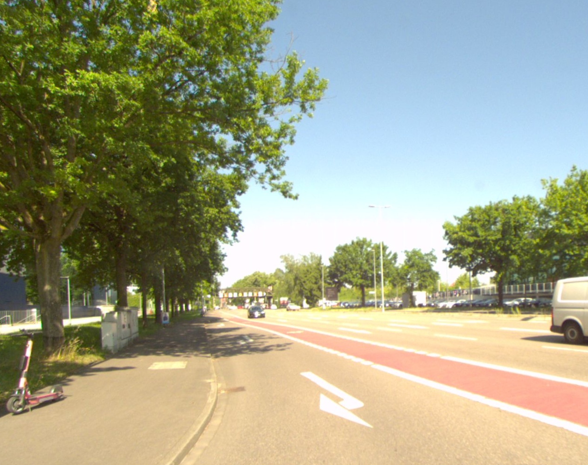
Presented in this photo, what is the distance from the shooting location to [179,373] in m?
11.1

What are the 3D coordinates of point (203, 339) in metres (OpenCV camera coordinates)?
(-4.45, 5.51, 22.19)

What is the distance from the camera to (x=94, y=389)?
9.30 meters

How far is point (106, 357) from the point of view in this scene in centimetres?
1466

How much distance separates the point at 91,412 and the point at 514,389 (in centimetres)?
722

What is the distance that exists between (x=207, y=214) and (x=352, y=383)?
13.3 metres

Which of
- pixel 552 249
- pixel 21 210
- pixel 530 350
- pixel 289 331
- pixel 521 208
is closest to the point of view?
pixel 530 350

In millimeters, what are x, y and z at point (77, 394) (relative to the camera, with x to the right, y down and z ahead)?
(-4151, 3201, 8728)

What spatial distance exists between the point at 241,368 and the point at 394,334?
9.04 m

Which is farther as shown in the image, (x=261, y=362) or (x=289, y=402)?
(x=261, y=362)

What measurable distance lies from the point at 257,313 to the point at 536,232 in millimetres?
31939

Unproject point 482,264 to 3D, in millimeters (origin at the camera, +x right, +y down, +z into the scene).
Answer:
(20367, 3302, 43133)

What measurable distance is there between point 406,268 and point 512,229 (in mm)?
23231

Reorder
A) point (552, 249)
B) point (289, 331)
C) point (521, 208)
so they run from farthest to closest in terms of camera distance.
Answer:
point (521, 208)
point (552, 249)
point (289, 331)

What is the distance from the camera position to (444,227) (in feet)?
134

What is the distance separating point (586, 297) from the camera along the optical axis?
33.9 feet

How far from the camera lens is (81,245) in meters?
22.0

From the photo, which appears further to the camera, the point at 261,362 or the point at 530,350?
the point at 261,362

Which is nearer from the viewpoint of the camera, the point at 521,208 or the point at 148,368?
the point at 148,368

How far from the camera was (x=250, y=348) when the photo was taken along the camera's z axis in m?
17.1

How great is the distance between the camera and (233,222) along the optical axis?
23.1 meters

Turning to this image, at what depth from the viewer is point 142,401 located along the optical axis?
7.85 meters

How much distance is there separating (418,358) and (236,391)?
5239 millimetres
